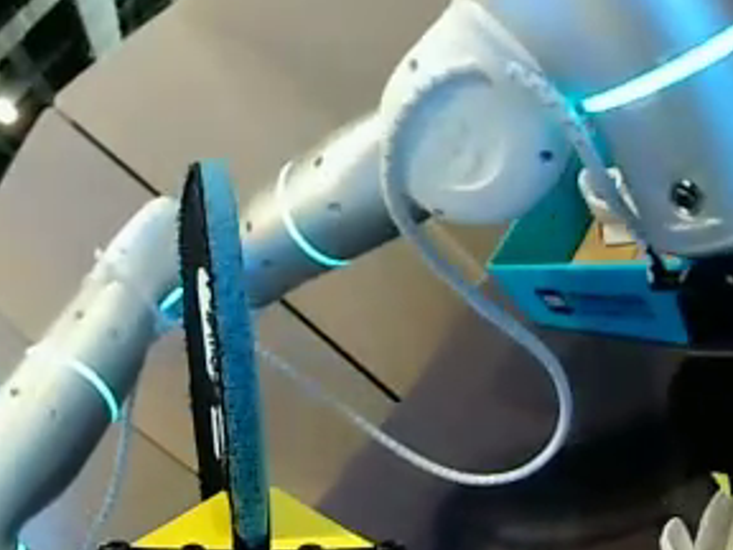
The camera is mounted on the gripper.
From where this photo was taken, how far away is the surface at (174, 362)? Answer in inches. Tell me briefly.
Looking through the camera, the surface at (174, 362) is about 68.7 inches away.
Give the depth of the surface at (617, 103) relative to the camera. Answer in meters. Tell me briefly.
The distance from the camera to the surface at (617, 103) is 0.185 meters.
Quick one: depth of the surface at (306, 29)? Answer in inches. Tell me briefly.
Relative to the camera, the surface at (306, 29) sits at a depth of 72.2 inches.
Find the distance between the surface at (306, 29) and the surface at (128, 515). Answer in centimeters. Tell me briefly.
Between the surface at (306, 29) and the surface at (128, 515), the distance is 197.6 centimeters.
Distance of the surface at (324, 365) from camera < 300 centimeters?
Yes.
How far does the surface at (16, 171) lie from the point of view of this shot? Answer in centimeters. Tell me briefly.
The surface at (16, 171) is at a depth of 146.6 centimeters.
